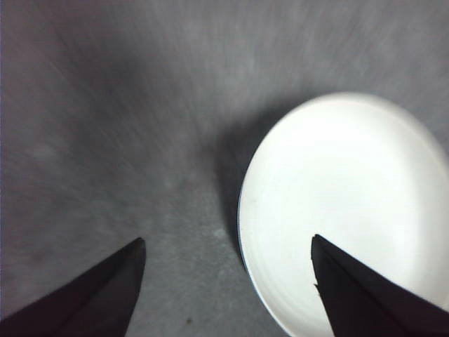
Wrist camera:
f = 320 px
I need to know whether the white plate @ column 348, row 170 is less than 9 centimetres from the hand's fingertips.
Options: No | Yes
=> No
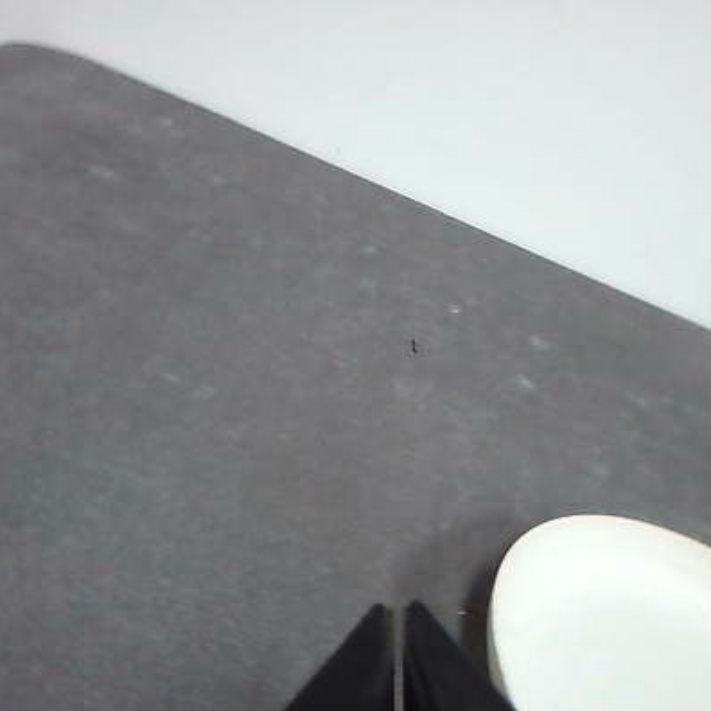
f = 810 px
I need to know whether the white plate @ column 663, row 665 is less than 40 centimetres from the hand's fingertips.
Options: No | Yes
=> Yes
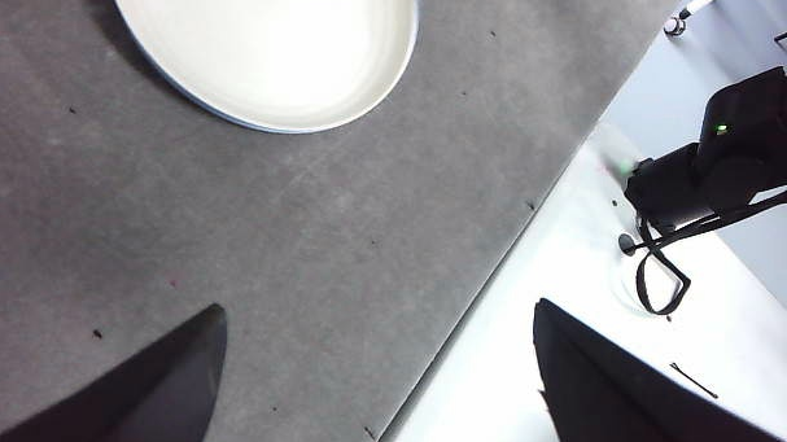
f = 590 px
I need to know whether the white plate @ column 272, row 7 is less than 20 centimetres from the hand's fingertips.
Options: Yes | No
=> No
